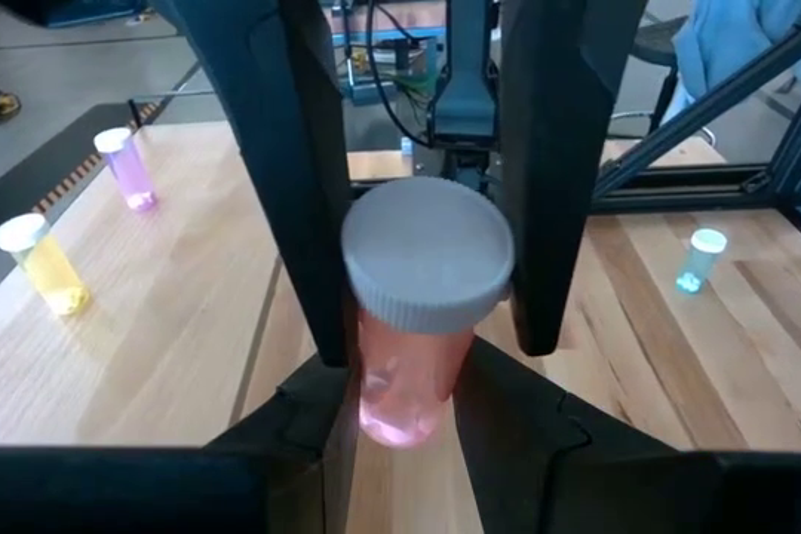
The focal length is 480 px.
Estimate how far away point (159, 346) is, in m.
0.277
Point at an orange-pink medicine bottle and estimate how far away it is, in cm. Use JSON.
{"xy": [427, 235], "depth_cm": 7.1}
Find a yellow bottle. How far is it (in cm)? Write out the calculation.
Location: (25, 239)
Edge pixels: (11, 220), (82, 304)
Size in pixels = √((82 - 11)² + (304 - 220)²) = 110 px
True size ≈ 6.4 cm
Depth = focal length × true size / size in pixels = 480 × 6.4 / 110 = 27.9 cm
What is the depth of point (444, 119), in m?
0.515
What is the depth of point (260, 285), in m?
0.311
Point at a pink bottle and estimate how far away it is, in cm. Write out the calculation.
Location: (114, 141)
Edge pixels: (110, 131), (148, 208)
Size in pixels = √((148 - 110)² + (208 - 131)²) = 86 px
True size ≈ 6.4 cm
Depth = focal length × true size / size in pixels = 480 × 6.4 / 86 = 35.7 cm
